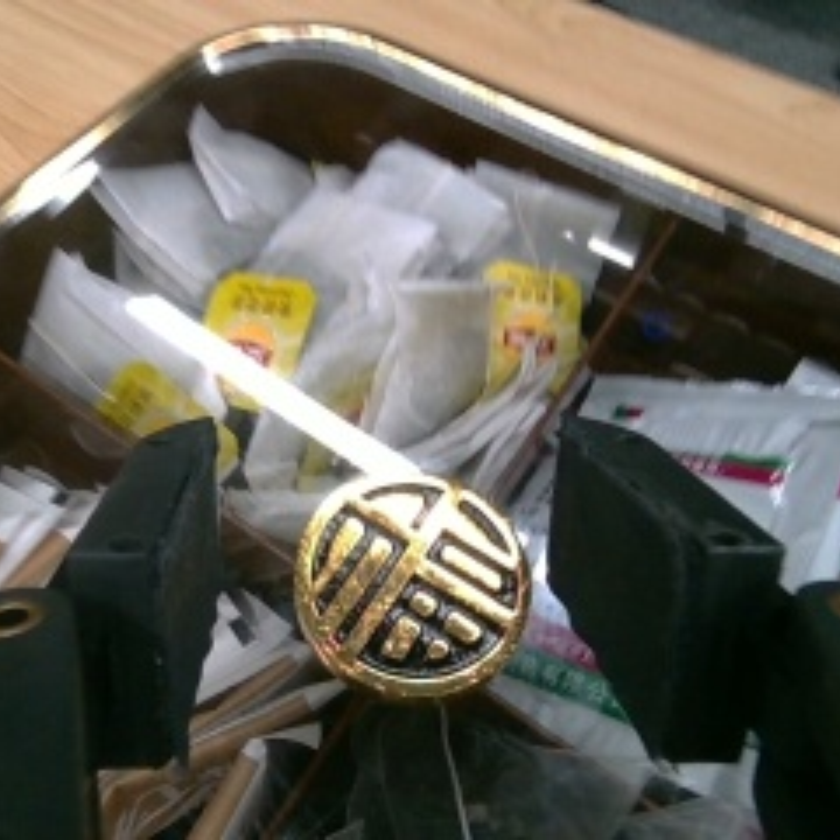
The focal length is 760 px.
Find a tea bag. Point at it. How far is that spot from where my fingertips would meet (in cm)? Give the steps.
Where the fingertips would meet: at (380, 464), depth ≈ 11.2 cm
Tea bag: at (257, 180), depth ≈ 20.2 cm
Forward = object depth − fingertip depth = 20.2 − 11.2 = 9.0 cm
Right of the fingertips ≈ -2.6 cm
Down from the fingertips ≈ -7.0 cm
Distance = √(forward² + right² + down²) = √(9.0² + (-2.6)² + (-7.0)²) = 11.7 cm
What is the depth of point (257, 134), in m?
0.216
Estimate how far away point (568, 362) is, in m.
0.161
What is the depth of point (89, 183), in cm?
18.5
